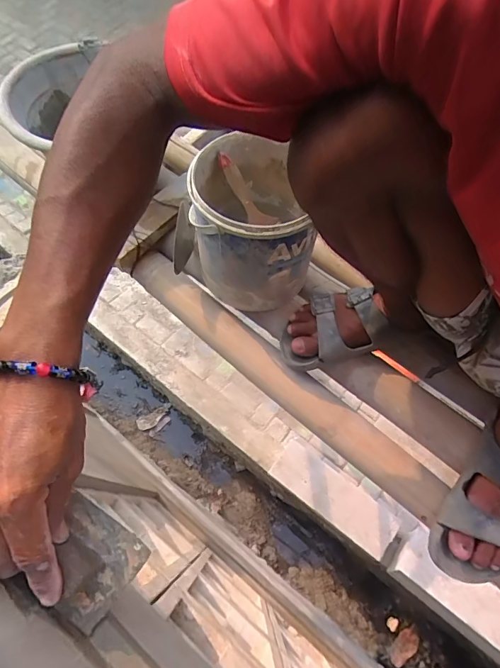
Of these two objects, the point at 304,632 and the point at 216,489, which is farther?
the point at 216,489

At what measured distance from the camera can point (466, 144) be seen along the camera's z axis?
8.74 inches

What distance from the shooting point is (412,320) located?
0.568 m

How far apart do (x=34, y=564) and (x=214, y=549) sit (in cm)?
92.2

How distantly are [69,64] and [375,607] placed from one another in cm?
229.3

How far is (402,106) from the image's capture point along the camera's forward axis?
225 mm

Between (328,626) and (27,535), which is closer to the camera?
(27,535)

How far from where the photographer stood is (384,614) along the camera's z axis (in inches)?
74.33

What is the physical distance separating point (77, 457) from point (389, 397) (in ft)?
1.496

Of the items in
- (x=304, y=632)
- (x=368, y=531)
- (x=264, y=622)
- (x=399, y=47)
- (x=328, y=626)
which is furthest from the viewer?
(x=368, y=531)

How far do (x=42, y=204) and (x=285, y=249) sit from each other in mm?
305

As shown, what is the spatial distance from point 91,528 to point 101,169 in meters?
0.256

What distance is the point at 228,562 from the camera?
3.439 ft

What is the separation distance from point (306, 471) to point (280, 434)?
23.8cm

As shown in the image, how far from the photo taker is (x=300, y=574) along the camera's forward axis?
6.501ft

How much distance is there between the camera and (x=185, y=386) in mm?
2033

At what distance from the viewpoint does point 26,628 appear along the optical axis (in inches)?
9.63

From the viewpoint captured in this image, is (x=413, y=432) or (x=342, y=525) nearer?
(x=413, y=432)

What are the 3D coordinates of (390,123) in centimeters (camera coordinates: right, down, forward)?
(8.1, -12.1, 23.4)

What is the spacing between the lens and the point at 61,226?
267 mm

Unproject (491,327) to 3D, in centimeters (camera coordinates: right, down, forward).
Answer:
(25.5, -0.7, 43.1)

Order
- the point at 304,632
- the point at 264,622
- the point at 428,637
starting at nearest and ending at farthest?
the point at 264,622 < the point at 304,632 < the point at 428,637

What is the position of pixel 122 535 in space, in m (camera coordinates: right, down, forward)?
(-0.094, 0.148, 0.299)
